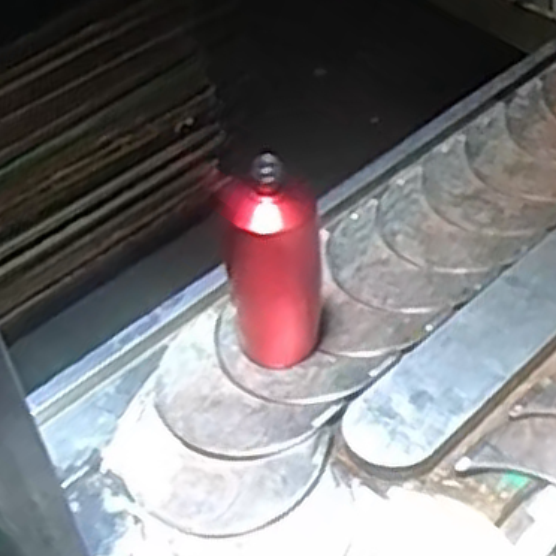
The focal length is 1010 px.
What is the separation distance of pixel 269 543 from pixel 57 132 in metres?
1.033

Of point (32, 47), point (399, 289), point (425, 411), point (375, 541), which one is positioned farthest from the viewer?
point (32, 47)

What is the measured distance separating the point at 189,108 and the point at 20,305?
0.461 metres

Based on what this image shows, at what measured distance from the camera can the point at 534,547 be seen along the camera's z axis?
0.788 metres

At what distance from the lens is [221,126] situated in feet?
6.239

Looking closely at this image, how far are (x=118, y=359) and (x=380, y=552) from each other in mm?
308

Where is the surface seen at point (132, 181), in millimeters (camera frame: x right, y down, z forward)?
(-260, -172, 1819)

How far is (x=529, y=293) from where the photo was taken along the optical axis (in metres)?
0.960

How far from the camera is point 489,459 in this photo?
2.732ft

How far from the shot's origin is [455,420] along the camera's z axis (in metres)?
0.852

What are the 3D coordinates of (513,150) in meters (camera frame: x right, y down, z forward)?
(0.267, -0.145, 1.133)

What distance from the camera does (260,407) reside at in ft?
2.901

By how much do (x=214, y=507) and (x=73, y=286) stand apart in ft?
3.411

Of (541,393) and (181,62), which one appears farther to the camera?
(181,62)

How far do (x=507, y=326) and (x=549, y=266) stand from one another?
0.100 metres

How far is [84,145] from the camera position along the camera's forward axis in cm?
170.6

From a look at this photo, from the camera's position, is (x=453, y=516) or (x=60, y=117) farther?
(x=60, y=117)

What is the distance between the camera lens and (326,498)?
2.677 ft

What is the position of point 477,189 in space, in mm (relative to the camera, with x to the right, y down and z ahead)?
(217, -96, 1087)

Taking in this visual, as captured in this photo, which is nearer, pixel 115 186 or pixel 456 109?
pixel 456 109

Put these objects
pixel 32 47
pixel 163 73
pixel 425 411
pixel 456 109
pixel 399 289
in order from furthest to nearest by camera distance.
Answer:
1. pixel 163 73
2. pixel 32 47
3. pixel 456 109
4. pixel 399 289
5. pixel 425 411

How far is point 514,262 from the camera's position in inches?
39.23

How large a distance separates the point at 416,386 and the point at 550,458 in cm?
12.8
